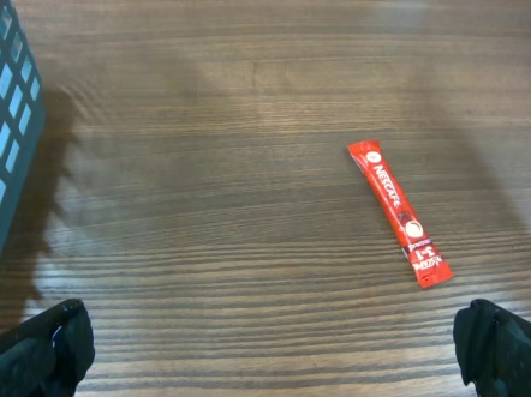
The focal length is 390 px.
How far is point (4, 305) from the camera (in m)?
0.295
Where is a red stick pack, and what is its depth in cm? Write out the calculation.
Pixel: (431, 269)
Edges: (363, 142), (438, 283)
Size in pixels = √((438 − 363)² + (283 − 142)²) = 160 px
True size ≈ 15.3 cm
Distance from the camera = focal length × true size / size in pixels = 390 × 15.3 / 160 = 37.3 cm
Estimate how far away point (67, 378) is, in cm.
8.6
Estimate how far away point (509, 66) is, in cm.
50.4
